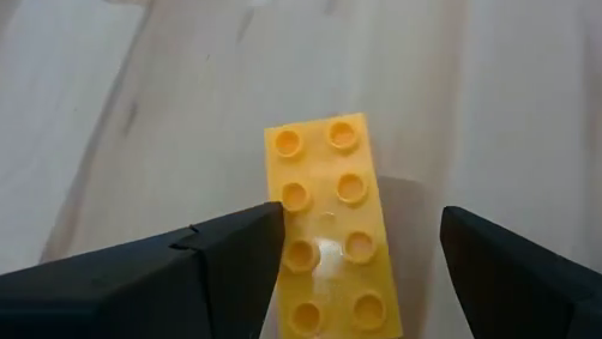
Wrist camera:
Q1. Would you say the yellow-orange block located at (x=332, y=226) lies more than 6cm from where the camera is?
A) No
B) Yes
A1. B)

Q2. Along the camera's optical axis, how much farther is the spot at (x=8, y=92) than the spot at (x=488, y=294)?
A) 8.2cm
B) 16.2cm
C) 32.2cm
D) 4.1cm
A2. A)

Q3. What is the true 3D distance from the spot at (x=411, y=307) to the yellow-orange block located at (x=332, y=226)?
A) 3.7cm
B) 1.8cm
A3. A)

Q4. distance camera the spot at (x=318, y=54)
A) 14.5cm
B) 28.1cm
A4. A)

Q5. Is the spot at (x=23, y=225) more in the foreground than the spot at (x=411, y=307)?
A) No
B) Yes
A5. A)

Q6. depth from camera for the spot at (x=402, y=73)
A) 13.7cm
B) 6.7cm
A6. A)

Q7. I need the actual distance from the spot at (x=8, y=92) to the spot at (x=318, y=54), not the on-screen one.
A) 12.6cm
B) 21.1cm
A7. A)

